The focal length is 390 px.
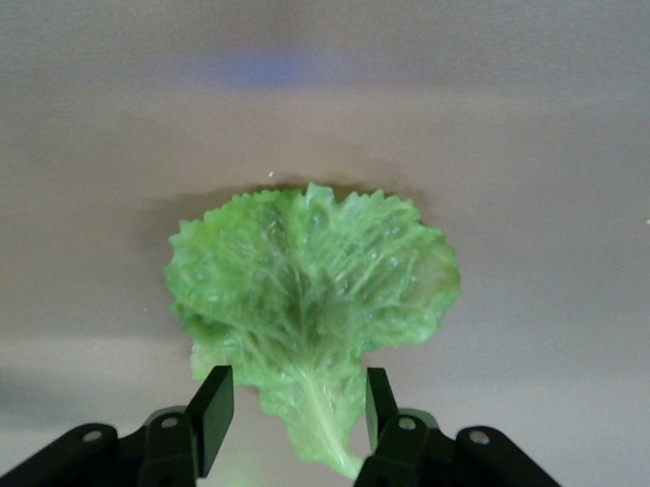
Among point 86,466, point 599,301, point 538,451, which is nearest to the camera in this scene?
point 86,466

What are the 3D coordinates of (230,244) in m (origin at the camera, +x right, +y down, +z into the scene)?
(-0.035, 0.000, 0.141)

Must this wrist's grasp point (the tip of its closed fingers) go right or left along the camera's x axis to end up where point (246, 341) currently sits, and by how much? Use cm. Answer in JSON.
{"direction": "left", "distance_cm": 2.0}

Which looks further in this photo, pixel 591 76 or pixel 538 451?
pixel 538 451

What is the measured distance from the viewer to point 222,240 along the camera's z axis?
14.0 cm

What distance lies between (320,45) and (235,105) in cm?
3.2

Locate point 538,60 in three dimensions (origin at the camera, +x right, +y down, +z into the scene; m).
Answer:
(0.065, -0.057, 0.121)

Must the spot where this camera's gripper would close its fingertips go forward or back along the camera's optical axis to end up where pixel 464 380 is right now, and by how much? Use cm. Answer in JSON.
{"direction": "forward", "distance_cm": 6.6}

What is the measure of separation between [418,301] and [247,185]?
77mm

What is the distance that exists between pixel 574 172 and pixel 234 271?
0.13 meters

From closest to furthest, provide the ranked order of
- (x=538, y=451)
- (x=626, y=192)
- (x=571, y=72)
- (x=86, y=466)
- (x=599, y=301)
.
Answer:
(x=86, y=466), (x=571, y=72), (x=626, y=192), (x=599, y=301), (x=538, y=451)

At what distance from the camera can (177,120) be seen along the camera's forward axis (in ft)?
0.41

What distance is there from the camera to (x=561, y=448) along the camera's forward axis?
30.1 cm

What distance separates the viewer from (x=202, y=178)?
0.14 m

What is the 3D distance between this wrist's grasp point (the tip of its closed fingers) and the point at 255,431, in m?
0.11

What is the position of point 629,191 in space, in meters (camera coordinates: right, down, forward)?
(0.119, -0.021, 0.154)

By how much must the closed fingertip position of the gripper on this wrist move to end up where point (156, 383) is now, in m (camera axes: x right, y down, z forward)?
(-0.080, 0.014, 0.045)

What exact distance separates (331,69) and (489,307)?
136 millimetres

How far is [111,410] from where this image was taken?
0.731 ft

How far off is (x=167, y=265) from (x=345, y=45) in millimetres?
107

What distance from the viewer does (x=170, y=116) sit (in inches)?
4.84

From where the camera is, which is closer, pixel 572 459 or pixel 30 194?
pixel 30 194

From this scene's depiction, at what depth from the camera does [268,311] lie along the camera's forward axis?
14.5 centimetres

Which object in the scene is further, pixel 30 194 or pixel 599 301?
pixel 599 301

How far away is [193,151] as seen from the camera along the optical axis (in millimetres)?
131

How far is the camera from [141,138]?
126 millimetres

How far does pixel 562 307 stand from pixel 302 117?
16.1cm
